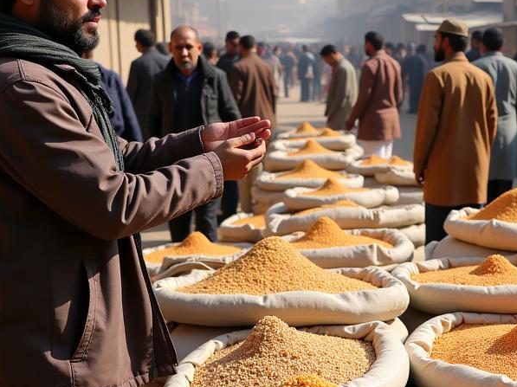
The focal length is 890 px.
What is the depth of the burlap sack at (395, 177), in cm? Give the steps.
Endpoints: (374, 178), (416, 181)
True span ≈ 31.5 cm
Apparent span = sqrt((416 - 374)^2 + (181 - 178)^2) = 42 px
Distance from the camera = focal length * true span / apparent span = 890 * 31.5 / 42 = 667.5 cm
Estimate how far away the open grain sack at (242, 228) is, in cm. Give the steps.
Endpoints: (218, 227), (266, 229)
True span ≈ 27.4 cm
Apparent span = sqrt((266 - 218)^2 + (229 - 227)^2) = 48 px
Distance from the camera = focal length * true span / apparent span = 890 * 27.4 / 48 = 508.0 cm
